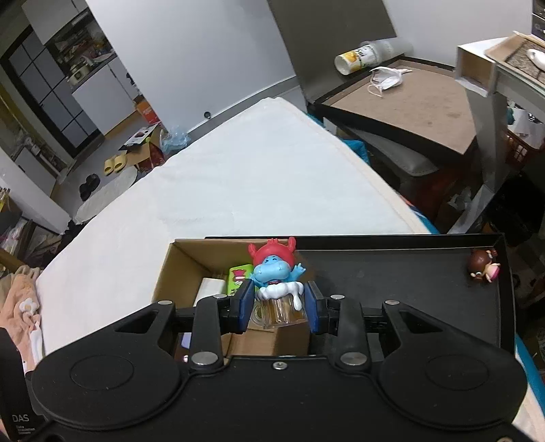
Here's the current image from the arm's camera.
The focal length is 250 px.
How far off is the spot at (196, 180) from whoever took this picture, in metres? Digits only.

0.485

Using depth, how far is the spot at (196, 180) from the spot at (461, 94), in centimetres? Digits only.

64.9

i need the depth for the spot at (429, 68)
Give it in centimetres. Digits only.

52.9

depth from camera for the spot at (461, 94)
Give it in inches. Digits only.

17.1

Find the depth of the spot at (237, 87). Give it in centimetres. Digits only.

133.0

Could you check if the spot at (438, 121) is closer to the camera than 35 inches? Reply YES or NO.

YES

